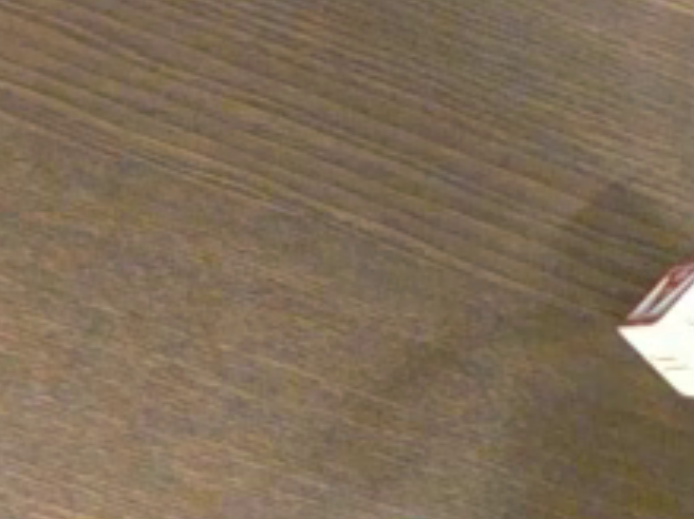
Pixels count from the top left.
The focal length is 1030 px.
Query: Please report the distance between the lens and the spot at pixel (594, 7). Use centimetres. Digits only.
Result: 33.5
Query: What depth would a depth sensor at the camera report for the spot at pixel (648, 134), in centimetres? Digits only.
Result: 33.2
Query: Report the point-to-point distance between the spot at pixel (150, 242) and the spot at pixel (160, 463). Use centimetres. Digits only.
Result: 6.6
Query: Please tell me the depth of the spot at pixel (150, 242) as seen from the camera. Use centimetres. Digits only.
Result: 30.7
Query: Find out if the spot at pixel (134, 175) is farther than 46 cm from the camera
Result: no
